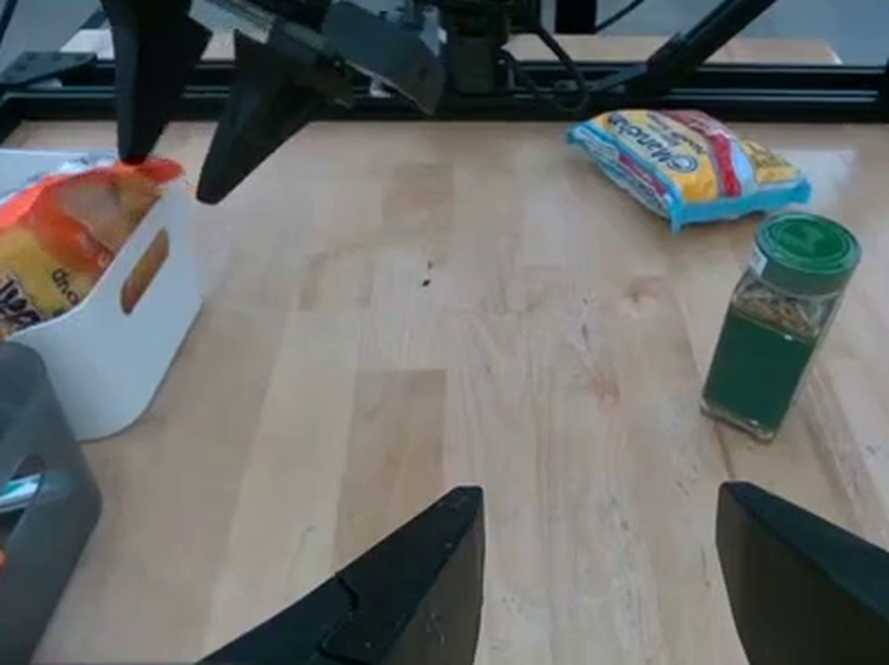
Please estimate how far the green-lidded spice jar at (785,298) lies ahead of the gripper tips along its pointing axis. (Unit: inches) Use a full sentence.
The approach depth from the fingertips to the green-lidded spice jar at (785,298) is about 8.0 in.
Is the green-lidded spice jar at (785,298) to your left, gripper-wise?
nope
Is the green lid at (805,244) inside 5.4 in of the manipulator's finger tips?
nope
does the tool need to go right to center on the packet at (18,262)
nope
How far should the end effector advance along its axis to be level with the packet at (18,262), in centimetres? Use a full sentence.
Ignoring sideways offset, the packet at (18,262) is ahead of the fingertips along the approach axis by 18.6 cm.
